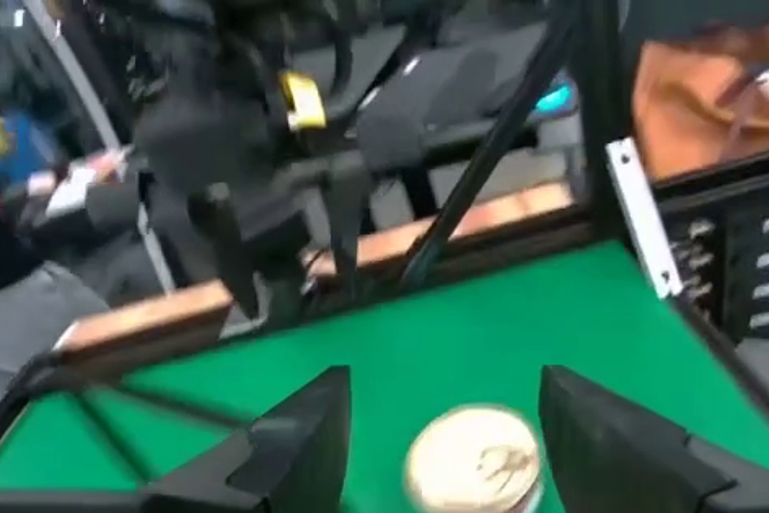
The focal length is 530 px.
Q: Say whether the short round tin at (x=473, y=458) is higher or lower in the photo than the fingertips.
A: lower
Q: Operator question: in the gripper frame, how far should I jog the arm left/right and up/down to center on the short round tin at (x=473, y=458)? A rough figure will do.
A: right by 3 cm, then down by 15 cm
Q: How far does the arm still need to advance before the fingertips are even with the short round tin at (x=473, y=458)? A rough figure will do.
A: 18 cm
